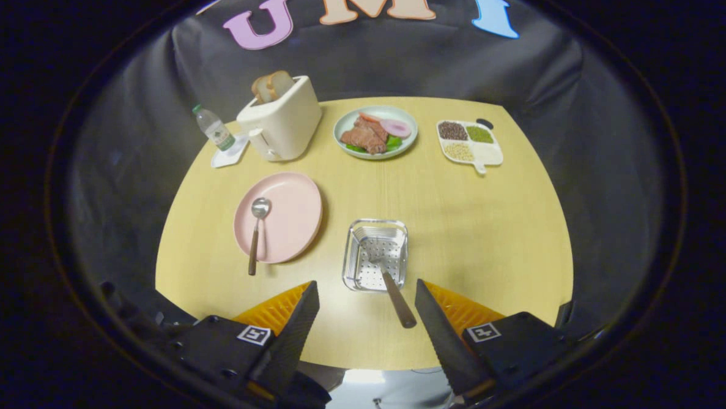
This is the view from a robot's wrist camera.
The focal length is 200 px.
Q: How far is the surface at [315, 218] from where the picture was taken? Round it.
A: Approx. 0.38m
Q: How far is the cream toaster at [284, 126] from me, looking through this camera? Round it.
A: Approx. 0.37m
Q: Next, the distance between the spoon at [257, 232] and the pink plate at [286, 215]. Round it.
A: Approx. 0.07m
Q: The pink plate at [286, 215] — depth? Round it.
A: Approx. 0.39m
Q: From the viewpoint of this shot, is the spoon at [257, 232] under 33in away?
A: Yes
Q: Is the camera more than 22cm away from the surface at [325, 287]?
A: Yes
